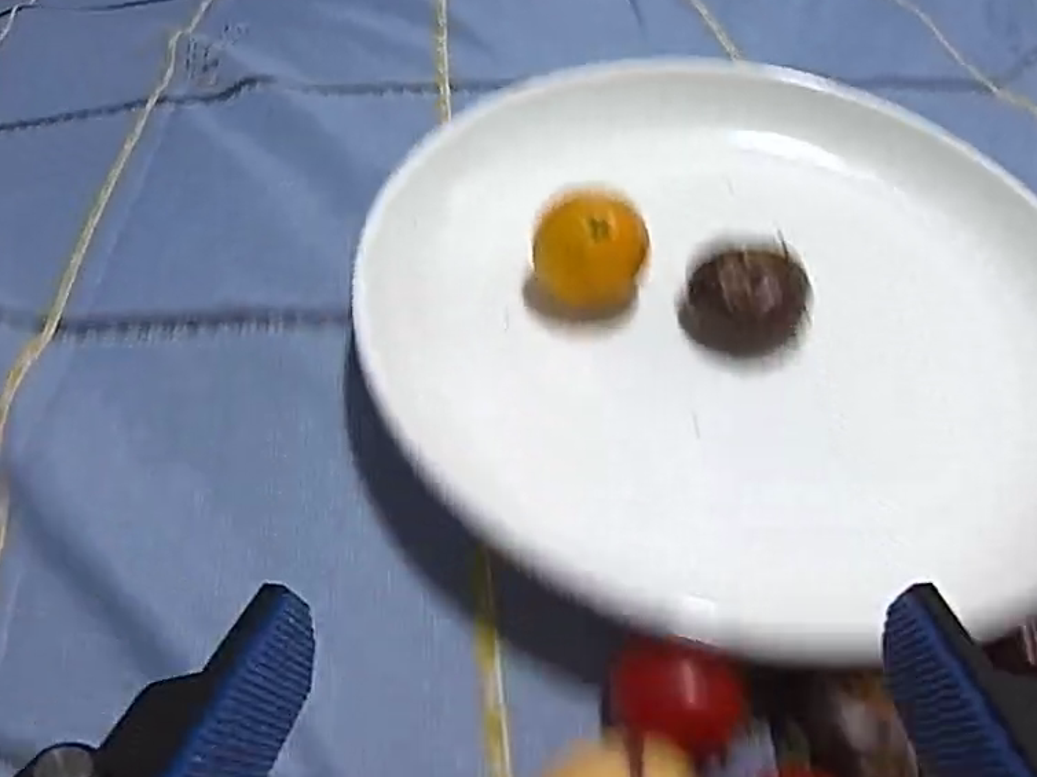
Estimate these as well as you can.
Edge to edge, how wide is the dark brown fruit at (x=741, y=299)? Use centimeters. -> 4.0 cm
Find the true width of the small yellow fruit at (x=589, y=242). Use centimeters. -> 3.6 cm
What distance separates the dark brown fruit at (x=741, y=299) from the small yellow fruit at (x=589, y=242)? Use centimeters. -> 5.0 cm
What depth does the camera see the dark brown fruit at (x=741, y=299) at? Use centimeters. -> 25.8 cm
